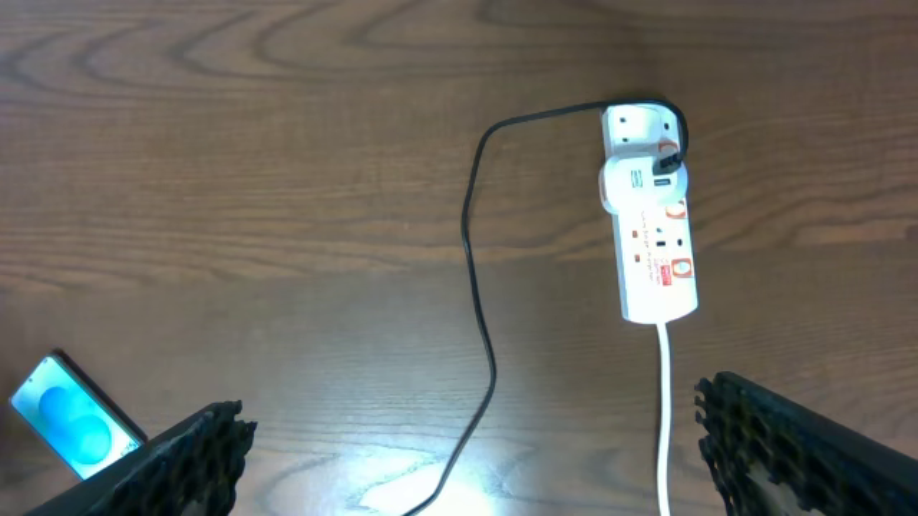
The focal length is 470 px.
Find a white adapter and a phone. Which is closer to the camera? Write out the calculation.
White adapter: at (641, 174), depth ≈ 39.5 cm
Phone: at (88, 430), depth ≈ 47.2 cm
Compare the depths: 39.5 < 47.2
Closer to the camera: white adapter
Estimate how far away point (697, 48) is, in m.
0.459
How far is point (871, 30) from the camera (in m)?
0.448
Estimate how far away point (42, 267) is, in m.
0.493
